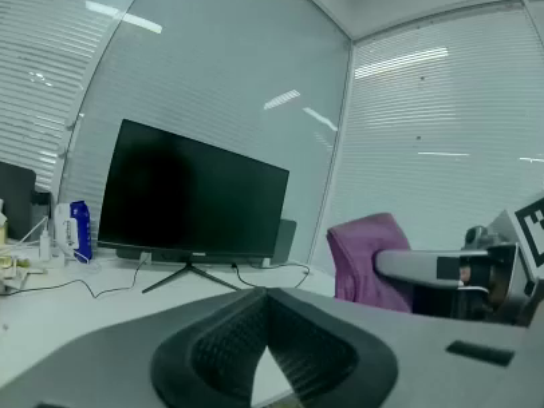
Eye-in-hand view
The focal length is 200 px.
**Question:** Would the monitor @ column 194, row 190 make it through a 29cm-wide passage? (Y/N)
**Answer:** N

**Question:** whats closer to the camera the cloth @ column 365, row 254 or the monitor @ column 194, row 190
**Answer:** The cloth

